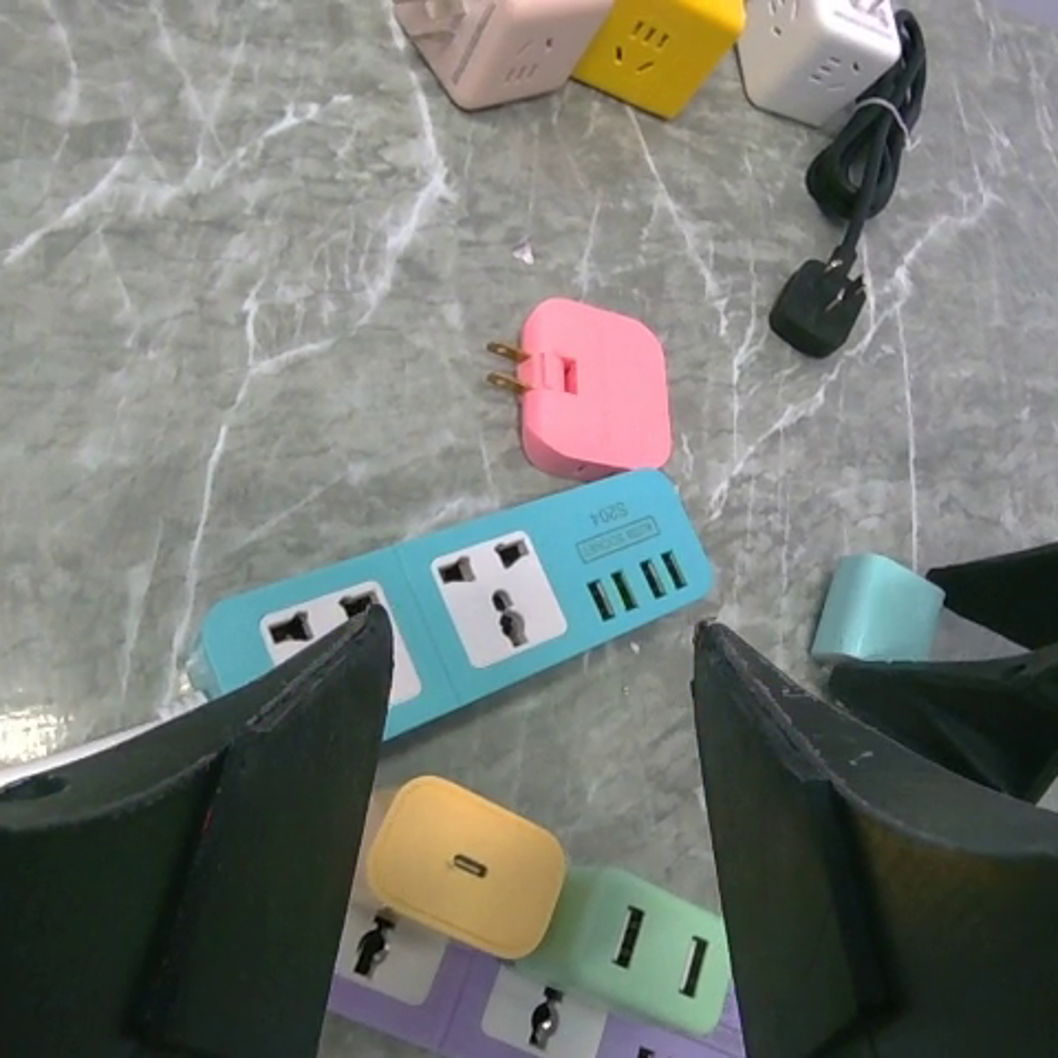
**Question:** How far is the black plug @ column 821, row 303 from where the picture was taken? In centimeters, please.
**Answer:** Approximately 38.3 cm.

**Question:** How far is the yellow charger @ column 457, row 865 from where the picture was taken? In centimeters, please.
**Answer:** Approximately 17.9 cm.

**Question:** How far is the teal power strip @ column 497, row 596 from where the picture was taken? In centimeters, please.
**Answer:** Approximately 25.6 cm.

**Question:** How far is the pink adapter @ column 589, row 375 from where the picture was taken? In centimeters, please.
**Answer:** Approximately 31.3 cm.

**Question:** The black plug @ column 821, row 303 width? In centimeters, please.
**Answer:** Approximately 3.5 cm.

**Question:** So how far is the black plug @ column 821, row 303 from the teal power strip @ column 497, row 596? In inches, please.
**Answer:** Approximately 8.7 in.

